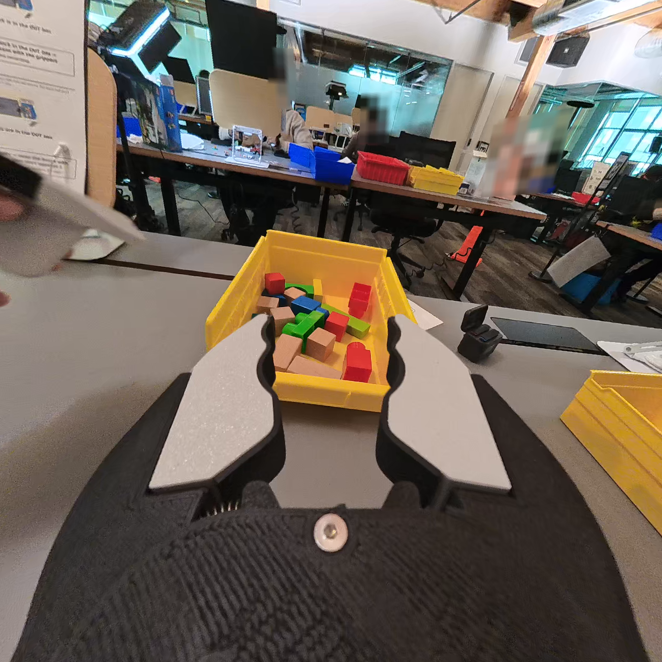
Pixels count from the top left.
[request] how far away is the spot at pixel <92, 428> from the spot at pixel <155, 351>
Answer in centimeters. Tell me briefly.
[reply] roughly 11.2 cm
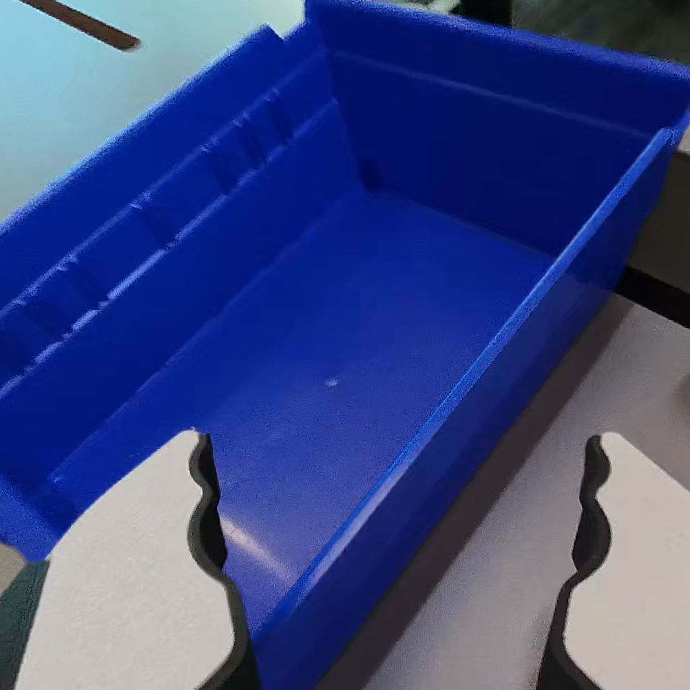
[request] how far away is the spot at pixel <59, 660> from the spot at pixel <383, 152>
Answer in centimeters. Tell me briefly.
[reply] roughly 34.0 cm
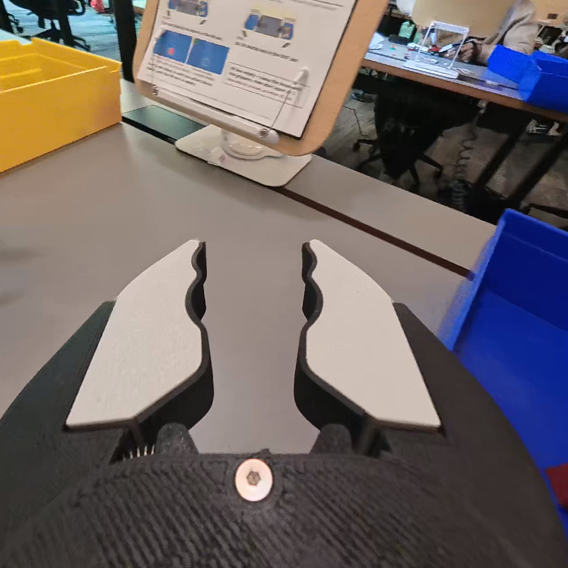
[request] how far away is the spot at pixel <27, 270> from the spot at pixel <61, 362>
Answer in centimeters. Tell me briefly.
[reply] roughly 32.7 cm
